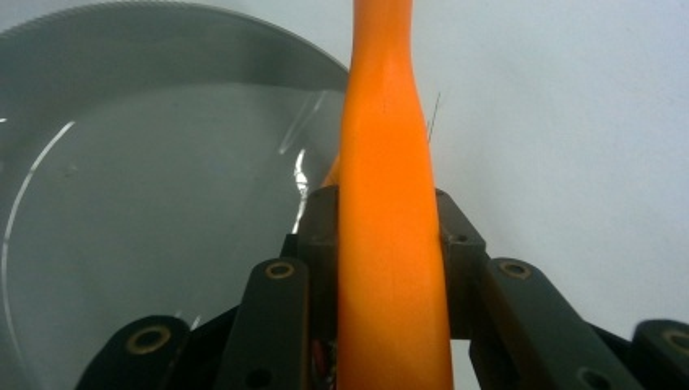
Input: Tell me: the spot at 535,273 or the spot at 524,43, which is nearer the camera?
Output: Of the spot at 535,273 and the spot at 524,43, the lower depth value goes to the spot at 535,273.
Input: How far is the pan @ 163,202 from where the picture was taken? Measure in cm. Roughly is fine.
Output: Along the camera's viewing axis, the pan @ 163,202 is 15 cm out.
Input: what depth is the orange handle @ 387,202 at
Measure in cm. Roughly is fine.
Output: The orange handle @ 387,202 sits 8 cm from the camera.
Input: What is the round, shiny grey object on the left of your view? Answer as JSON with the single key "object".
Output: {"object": "dish"}
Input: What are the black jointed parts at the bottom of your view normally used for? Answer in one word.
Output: Gripping
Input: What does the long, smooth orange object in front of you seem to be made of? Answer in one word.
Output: Plastic
